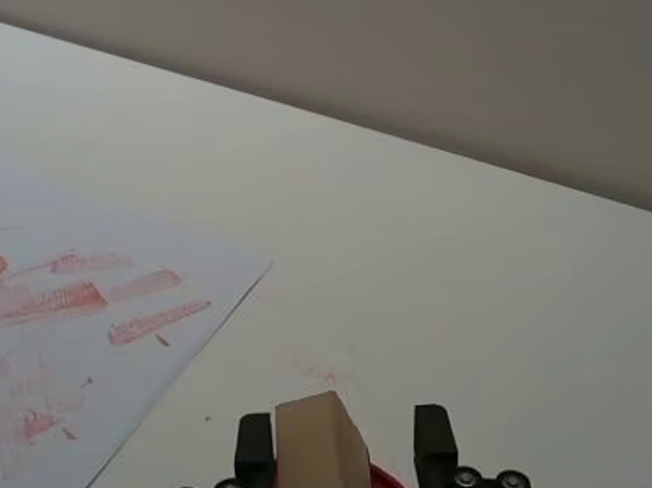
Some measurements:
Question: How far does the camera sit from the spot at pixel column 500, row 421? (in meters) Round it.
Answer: 0.25 m

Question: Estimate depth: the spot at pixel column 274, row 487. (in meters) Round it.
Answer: 0.15 m

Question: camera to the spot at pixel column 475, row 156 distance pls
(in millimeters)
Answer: 410 mm

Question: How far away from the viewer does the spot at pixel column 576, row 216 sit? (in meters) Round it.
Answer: 0.36 m

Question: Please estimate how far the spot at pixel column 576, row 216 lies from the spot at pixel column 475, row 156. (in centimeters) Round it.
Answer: 8 cm

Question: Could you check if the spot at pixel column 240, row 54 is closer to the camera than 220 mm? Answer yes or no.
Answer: No

